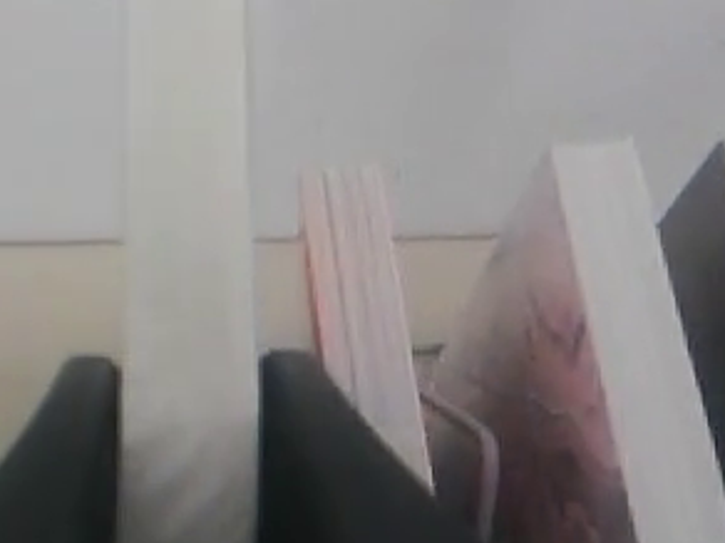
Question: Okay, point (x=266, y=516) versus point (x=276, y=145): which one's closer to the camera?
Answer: Point (x=266, y=516).

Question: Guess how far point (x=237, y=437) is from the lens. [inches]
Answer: Approximately 3.9 inches.

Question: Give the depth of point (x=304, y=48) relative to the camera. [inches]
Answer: Approximately 14.5 inches.

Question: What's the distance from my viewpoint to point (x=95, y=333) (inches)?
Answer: Approximately 18.3 inches.

